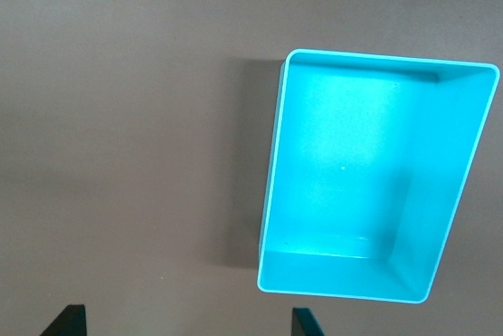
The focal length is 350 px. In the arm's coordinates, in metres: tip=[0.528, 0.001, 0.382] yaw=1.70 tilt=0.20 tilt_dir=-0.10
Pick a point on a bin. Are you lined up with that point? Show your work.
Bin: pixel (348, 168)
Where the gripper would land: (217, 148)
Gap right in the picture ≈ 0.201 m
Gap up in the picture ≈ -0.030 m
Picture right, in the arm's axes = (cos(yaw), sin(yaw)) = (cos(1.70), sin(1.70)) = (-0.129, 0.992)
Picture up, in the arm's axes = (-sin(yaw), cos(yaw)) = (-0.992, -0.129)
Move = gap right × picture right + gap up × picture up = 0.201 × (-0.129, 0.992) + (-0.030) × (-0.992, -0.129) = (0.004, 0.203) m
Target = tip + move = (0.528, 0.001) + (0.004, 0.203) = (0.532, 0.204) m
Distance to move = √(0.004² + 0.203²) = 0.203 m
Lined up (within 0.02 m)? 0.203 ≥ 0.02, so no
